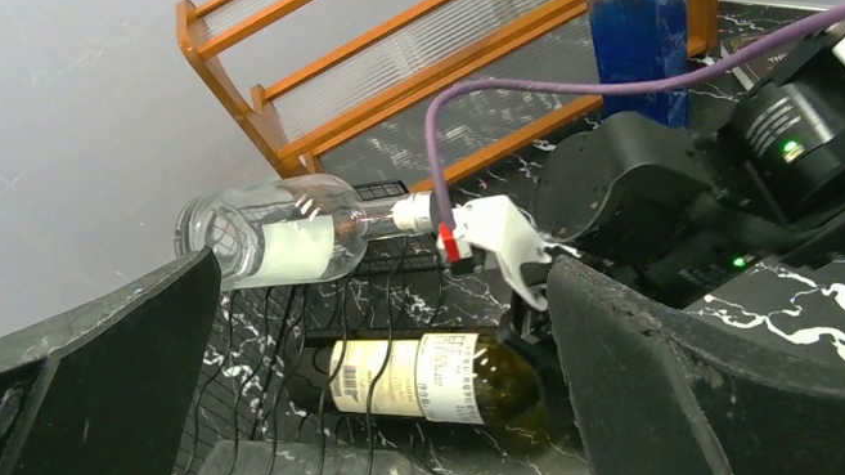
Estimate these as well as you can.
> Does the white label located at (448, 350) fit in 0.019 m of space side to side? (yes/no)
no
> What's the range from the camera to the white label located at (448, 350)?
0.427 m
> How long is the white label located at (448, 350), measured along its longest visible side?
0.064 m
